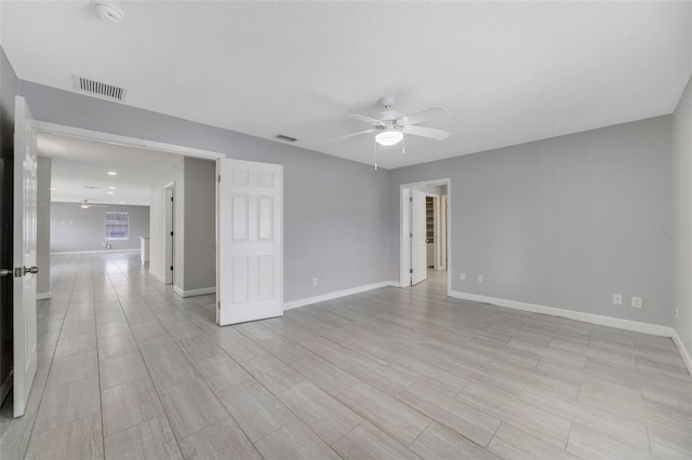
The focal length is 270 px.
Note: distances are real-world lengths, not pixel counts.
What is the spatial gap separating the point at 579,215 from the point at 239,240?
4482mm

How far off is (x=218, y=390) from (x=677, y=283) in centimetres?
451

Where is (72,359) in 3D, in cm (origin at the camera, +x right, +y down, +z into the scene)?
(-259, 122, 259)

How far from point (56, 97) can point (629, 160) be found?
607 centimetres

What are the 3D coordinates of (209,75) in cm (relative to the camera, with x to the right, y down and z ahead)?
(-115, -130, 229)

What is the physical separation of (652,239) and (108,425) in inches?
210

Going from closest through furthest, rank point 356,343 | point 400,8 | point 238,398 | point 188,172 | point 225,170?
point 400,8
point 238,398
point 356,343
point 225,170
point 188,172

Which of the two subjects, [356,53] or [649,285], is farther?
[649,285]

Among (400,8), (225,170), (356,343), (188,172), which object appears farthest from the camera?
(188,172)

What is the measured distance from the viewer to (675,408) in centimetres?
183

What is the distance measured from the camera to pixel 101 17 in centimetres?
163

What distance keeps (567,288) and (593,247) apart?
0.63 meters

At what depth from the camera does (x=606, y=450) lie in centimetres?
149

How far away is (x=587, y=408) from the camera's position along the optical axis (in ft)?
6.04

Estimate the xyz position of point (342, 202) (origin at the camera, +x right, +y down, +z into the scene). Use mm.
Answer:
(-69, -506, 5016)

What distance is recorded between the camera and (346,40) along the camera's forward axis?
186 cm

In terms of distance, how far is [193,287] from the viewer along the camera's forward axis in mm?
4984

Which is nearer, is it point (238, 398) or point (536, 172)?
point (238, 398)

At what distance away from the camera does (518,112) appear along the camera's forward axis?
9.89 ft

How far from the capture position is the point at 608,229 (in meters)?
3.42

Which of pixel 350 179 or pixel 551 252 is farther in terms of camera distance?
pixel 350 179

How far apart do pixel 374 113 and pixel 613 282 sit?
3582mm

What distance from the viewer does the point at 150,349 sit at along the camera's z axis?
110 inches
